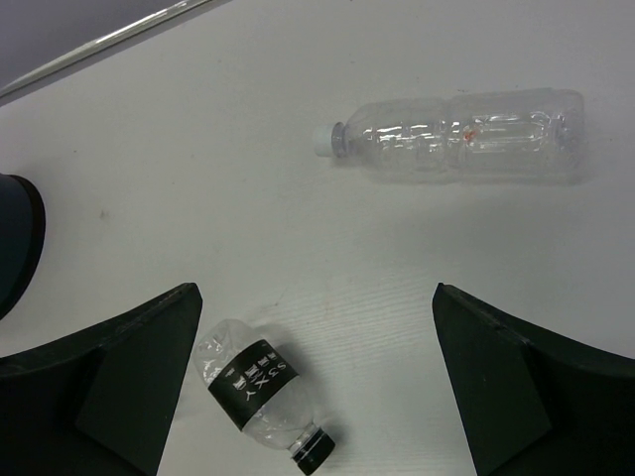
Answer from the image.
<question>From the jaws, how far left or right is the bottle at x=254, y=384? Round it. Say it as you would aloud.</question>
<answer>Five centimetres left</answer>
<question>The bottle at x=254, y=384: still ahead of the fingertips after they advance 5.9 centimetres in the direction they face?</question>
<answer>No</answer>
